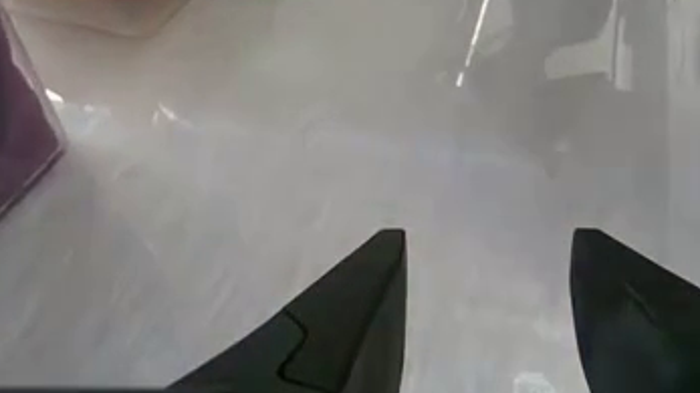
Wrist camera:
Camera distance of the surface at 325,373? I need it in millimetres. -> 63
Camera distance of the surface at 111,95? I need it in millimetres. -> 371
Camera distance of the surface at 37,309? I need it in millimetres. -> 287
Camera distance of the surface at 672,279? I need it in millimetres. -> 81
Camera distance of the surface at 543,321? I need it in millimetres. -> 244
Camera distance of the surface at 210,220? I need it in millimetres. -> 303
